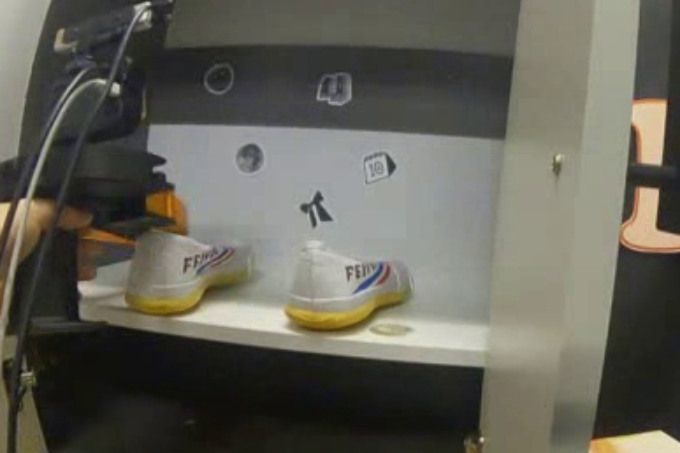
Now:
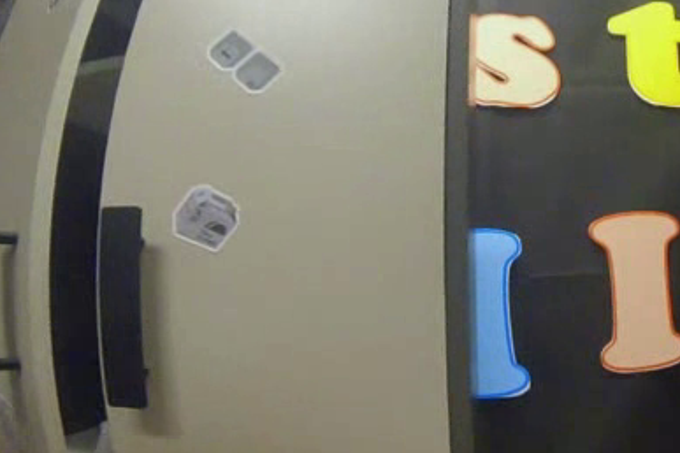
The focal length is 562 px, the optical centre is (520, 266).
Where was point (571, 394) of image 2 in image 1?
hidden
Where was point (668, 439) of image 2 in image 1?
[671, 329]
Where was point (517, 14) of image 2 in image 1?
out of view
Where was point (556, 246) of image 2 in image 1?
hidden
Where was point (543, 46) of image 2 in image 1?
out of view
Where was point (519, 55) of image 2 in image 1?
out of view
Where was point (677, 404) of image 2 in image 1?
out of view
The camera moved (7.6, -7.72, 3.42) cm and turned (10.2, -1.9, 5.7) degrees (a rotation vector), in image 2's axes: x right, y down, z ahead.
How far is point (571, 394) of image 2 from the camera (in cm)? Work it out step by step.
In image 1: hidden, so can't triangulate
Depth ~ 100.1 cm
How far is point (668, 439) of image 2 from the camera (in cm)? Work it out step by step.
In image 1: (671, 329)
Lens distortion: too large to triangulate
Depth ~ 101.0 cm
